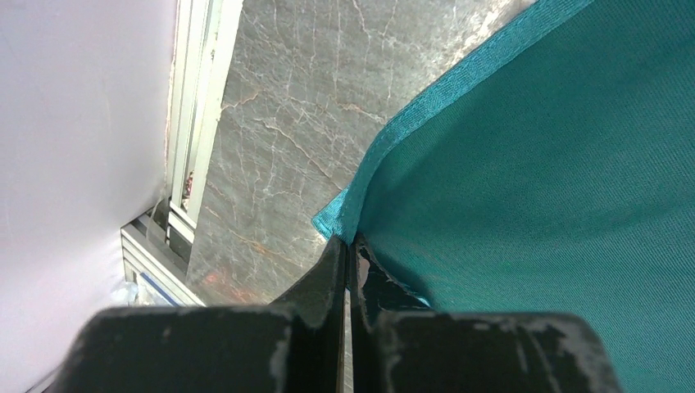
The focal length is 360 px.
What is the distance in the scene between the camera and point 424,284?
6.86 inches

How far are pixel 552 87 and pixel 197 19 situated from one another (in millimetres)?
181

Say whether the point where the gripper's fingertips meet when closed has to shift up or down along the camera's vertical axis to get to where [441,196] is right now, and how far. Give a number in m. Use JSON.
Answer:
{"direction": "up", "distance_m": 0.019}

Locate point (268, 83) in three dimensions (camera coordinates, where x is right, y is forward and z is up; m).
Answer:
(-0.037, 0.154, 0.050)

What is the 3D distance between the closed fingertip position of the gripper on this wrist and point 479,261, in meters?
0.056

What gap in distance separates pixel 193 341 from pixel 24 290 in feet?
1.295

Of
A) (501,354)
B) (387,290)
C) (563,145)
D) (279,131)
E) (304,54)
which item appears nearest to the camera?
(501,354)

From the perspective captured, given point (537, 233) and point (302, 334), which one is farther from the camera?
point (537, 233)

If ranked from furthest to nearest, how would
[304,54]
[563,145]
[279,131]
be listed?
[279,131]
[304,54]
[563,145]

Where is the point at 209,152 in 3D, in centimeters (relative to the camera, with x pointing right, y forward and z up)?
(-8.5, 20.8, 2.7)

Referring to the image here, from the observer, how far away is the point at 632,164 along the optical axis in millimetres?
101

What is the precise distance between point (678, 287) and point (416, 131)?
98 millimetres

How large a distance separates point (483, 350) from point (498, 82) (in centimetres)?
9.8

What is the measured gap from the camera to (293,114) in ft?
0.511

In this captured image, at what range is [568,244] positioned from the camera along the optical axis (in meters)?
0.124

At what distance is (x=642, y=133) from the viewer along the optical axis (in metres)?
0.096

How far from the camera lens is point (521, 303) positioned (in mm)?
150

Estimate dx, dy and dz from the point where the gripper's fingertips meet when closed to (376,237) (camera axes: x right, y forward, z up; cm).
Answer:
(1.3, 2.1, -0.1)

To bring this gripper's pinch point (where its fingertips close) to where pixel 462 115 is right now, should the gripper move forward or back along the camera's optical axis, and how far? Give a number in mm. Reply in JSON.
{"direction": "back", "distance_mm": 29}

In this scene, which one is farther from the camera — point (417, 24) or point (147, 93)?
point (147, 93)

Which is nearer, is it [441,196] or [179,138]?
[441,196]

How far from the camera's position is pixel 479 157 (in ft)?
0.410

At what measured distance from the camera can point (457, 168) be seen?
5.17 inches

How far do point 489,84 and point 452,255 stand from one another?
76mm

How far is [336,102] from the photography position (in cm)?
14.1

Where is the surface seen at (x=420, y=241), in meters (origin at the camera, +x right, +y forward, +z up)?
(0.031, 0.160, -0.020)

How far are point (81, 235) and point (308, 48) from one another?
0.308m
